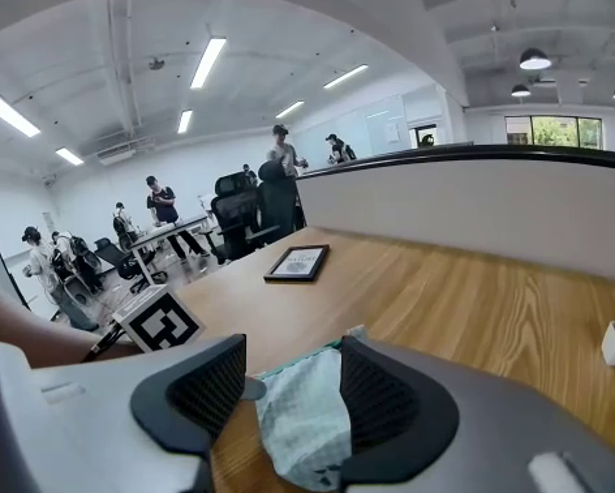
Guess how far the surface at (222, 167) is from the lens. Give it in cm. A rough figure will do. 522 cm
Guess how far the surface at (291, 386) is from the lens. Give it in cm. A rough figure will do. 24 cm
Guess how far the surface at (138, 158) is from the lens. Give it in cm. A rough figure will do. 384 cm
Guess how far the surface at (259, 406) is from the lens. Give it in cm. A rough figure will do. 22 cm
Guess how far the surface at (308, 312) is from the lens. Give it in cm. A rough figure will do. 41 cm
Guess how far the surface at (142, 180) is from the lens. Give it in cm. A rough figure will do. 402 cm
